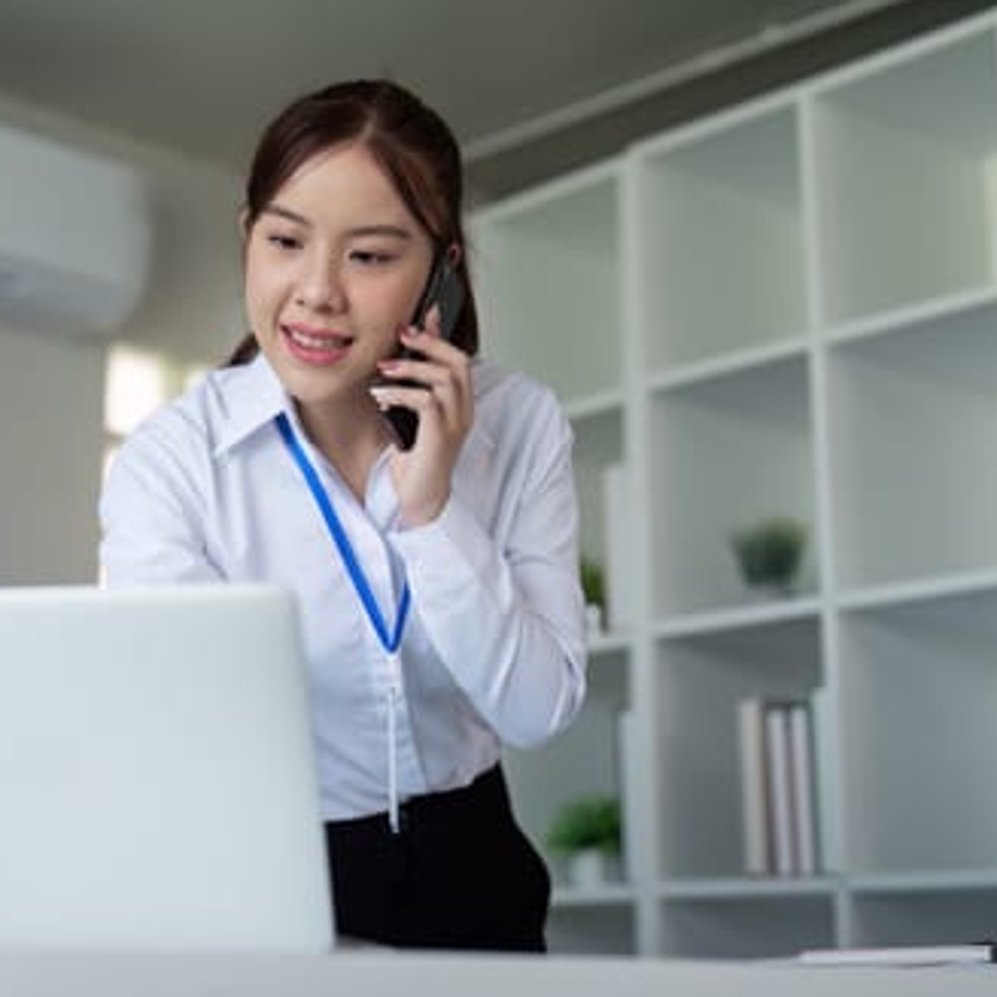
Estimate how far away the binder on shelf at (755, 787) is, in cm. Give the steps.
Edges: (749, 697), (757, 876)
Real size ≈ 30.3 cm
Apparent size = √((757 − 749)² + (876 − 697)²) = 179 px
Focal length ≈ 2110 px
Distance = focal length × real size / apparent size = 2110 × 30.3 / 179 = 357.2 cm
